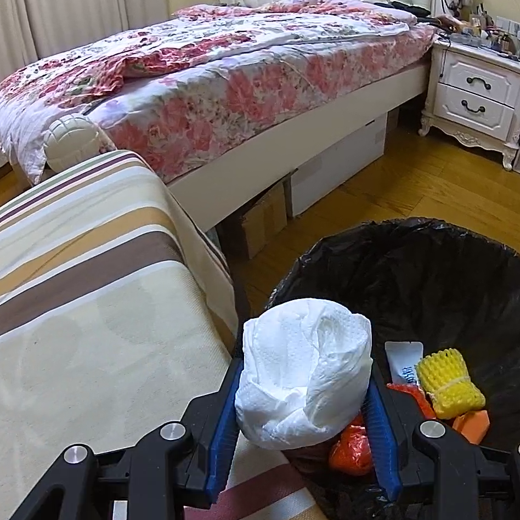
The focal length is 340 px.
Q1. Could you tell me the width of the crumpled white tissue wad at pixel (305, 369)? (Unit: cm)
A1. 3.8 cm.

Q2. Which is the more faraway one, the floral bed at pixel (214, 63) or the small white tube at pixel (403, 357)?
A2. The floral bed.

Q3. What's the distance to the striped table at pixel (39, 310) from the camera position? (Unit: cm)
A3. 15.2 cm.

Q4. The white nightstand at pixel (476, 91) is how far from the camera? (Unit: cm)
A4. 125.8 cm.

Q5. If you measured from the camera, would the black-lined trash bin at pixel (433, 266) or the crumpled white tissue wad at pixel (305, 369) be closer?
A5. The crumpled white tissue wad.

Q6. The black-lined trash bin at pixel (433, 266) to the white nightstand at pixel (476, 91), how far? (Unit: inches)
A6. 58.8 in.

